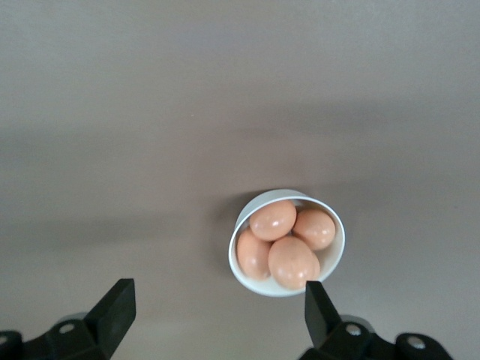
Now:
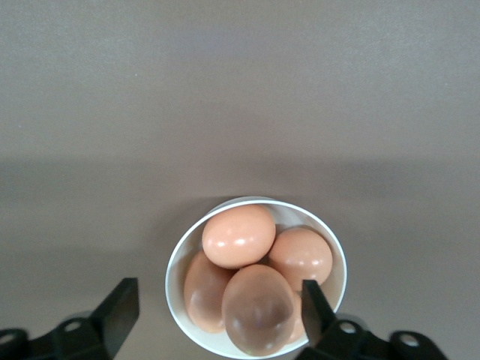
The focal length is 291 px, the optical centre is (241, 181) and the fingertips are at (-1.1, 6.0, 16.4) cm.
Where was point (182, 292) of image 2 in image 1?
[237, 256]
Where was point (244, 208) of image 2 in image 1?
[275, 203]
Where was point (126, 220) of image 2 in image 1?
[189, 212]
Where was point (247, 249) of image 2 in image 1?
[280, 228]
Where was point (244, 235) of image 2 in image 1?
[277, 219]
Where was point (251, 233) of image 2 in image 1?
[281, 217]
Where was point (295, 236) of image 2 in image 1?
[310, 215]
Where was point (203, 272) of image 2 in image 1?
[252, 244]
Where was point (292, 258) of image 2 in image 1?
[309, 230]
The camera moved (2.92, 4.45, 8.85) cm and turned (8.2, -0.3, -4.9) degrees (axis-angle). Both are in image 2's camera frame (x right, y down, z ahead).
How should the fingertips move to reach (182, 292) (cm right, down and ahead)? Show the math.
In image 1: (237, 256)
Lens distortion: small
Corrected for the turn = (237, 256) rotated by (-8.2, 0.3, 4.9) degrees = (230, 302)
Shift in x = 230 - 182 = 48 px
Pixels from centre = 230 - 241 = -11 px
Depth = (focal length × move right - pixels from centre × move ahead) / shift = (291 × 2.92 - (-11) × 8.85) / 48 = (849.72 - (-97.35)) / 48 = 947.07 / 48 = 19.7 cm
Right of the camera = (x - centre x) × depth / focal length = (182 - 241) × 19.7 / 291 = -4.0 cm
Down from the camera = (y - centre y) × depth / focal length = (292 - 181) × 19.7 / 291 = 7.5 cm
From the fingertips = (right, down, depth) - fingertips = (-4.0, 7.5, 19.7) - (-1.1, 6.0, 16.4) = (-2.9, 1.5, 3.3) cm
Between the fingers? no
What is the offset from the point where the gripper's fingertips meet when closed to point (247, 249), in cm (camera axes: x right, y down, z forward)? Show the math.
In image 1: (280, 228)
Lens distortion: small
Corrected for the turn = (280, 228) rotated by (-8.2, 0.3, 4.9) degrees = (277, 275)
Shift in x = 277 - 247 = 30 px
Pixels from centre = 277 - 241 = 36 px
Depth = (focal length × move right - pixels from centre × move ahead) / shift = (291 × 2.92 - 36 × 8.85) / 30 = (849.72 - 318.6) / 30 = 531.12 / 30 = 17.7 cm
Right of the camera = (x - centre x) × depth / focal length = (247 - 241) × 17.7 / 291 = 0.4 cm
Down from the camera = (y - centre y) × depth / focal length = (249 - 181) × 17.7 / 291 = 4.1 cm
From the fingertips = (right, down, depth) - fingertips = (0.4, 4.1, 17.7) - (-1.1, 6.0, 16.4) = (1.5, -1.9, 1.3) cm
Between the fingers? no
